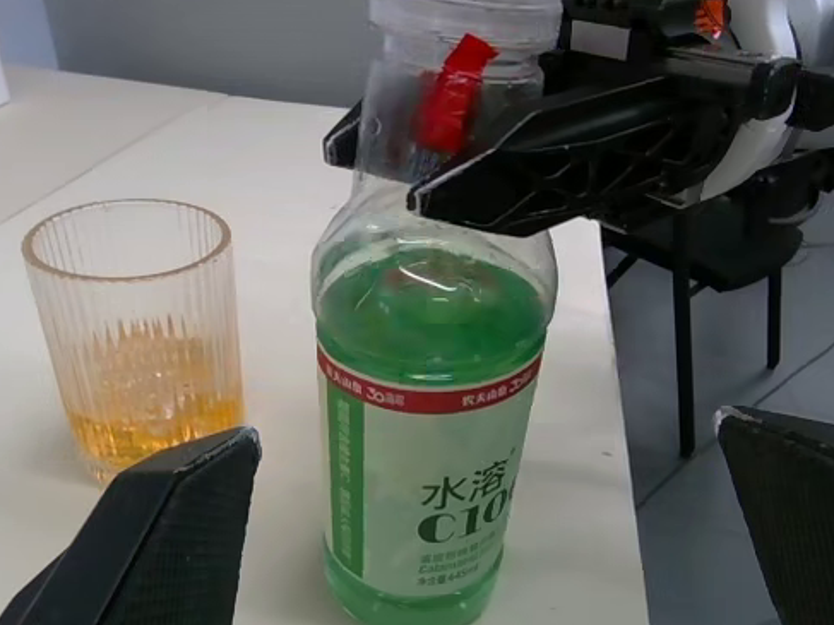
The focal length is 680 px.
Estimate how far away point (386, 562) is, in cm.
20.1
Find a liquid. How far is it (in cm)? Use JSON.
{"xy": [192, 391], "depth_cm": 24.7}
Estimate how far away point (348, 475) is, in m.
0.186
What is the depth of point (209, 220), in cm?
25.5
